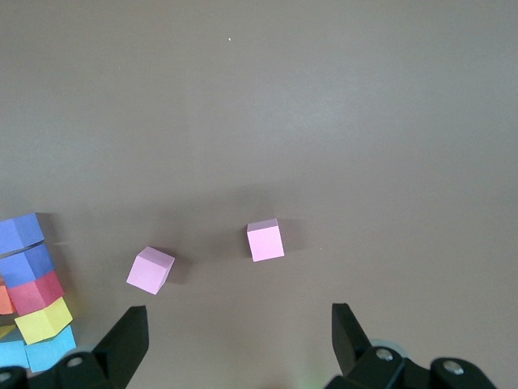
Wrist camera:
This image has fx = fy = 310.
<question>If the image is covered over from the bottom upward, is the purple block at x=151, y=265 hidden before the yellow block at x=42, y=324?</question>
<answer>no</answer>
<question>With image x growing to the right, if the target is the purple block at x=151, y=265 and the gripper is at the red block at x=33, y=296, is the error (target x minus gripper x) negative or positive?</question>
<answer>positive</answer>
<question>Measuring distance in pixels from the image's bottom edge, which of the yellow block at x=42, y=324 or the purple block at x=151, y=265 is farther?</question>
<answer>the purple block</answer>
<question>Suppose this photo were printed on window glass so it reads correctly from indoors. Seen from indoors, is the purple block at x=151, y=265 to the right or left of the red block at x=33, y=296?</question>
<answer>right</answer>
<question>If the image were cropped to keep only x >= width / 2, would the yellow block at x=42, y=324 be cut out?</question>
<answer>yes</answer>
